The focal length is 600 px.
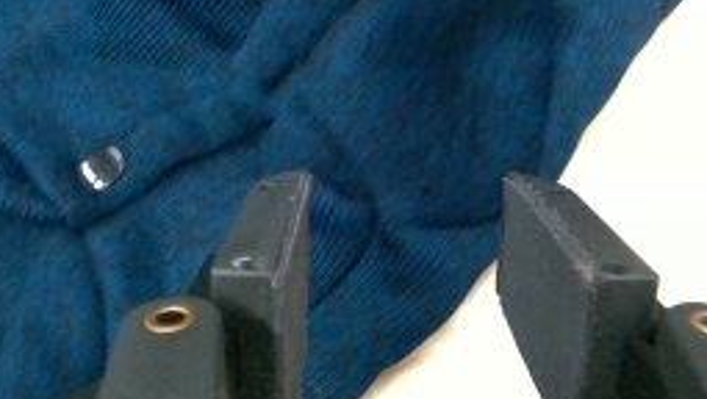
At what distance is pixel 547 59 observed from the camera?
168 mm

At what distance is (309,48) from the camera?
17.0 centimetres

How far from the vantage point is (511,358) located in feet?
0.505

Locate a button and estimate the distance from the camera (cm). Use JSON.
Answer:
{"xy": [101, 167], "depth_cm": 16.4}

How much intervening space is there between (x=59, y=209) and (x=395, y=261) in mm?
90

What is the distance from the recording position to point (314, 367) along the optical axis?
5.90 inches

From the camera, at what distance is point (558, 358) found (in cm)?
8.1

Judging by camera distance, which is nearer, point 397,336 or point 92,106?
point 397,336

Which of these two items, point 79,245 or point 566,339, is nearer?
point 566,339

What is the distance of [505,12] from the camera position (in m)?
0.168

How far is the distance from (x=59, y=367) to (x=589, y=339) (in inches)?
4.94

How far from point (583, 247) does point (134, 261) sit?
12.2 cm

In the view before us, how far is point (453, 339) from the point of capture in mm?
157

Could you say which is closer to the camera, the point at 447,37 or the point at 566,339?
the point at 566,339

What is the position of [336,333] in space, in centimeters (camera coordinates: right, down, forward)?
(-0.4, 3.4, 15.2)

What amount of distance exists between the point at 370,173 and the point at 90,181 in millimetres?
76

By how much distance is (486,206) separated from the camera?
16.3 centimetres

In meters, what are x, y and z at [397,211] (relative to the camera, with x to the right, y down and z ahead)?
(0.012, 0.003, 0.161)
